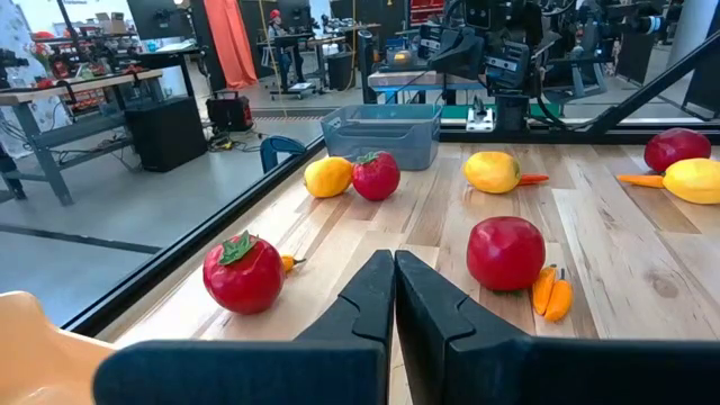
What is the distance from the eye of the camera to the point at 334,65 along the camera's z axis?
18.908 feet

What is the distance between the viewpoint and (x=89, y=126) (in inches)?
125.77

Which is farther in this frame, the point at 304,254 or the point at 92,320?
the point at 304,254

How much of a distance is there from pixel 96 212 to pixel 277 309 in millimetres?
3127

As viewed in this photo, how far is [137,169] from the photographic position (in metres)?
3.61

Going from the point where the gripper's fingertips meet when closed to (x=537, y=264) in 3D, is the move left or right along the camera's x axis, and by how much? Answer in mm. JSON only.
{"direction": "right", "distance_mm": 139}

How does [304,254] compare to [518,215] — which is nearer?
[304,254]

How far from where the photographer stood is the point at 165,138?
345.5 cm

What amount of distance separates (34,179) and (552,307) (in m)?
4.00

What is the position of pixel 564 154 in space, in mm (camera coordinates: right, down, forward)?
(341, -86, 613)

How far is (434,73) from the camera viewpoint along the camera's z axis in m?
1.67

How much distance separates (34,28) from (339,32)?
365.1 cm

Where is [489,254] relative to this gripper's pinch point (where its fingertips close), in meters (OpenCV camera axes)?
(0.098, 0.023, 0.199)

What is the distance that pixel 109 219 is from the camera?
2604mm

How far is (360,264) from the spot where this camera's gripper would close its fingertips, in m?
0.27

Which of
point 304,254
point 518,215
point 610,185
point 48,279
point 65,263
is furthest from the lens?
point 65,263

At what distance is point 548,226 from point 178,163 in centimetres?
382.3

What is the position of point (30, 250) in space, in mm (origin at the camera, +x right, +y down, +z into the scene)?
(-2110, 284, 2295)

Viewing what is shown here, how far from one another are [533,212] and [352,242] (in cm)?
22.8

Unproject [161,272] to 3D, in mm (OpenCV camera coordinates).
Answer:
(-213, 71, 385)

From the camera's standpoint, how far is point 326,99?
5.59 m

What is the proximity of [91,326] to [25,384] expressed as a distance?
61 mm

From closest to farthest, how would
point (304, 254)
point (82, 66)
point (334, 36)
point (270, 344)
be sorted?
1. point (270, 344)
2. point (304, 254)
3. point (82, 66)
4. point (334, 36)

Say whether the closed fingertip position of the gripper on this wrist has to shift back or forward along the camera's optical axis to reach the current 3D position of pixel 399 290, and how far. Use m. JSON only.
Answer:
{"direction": "back", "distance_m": 0.023}

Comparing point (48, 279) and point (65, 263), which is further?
point (65, 263)

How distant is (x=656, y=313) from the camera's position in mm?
287

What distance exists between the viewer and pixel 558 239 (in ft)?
1.29
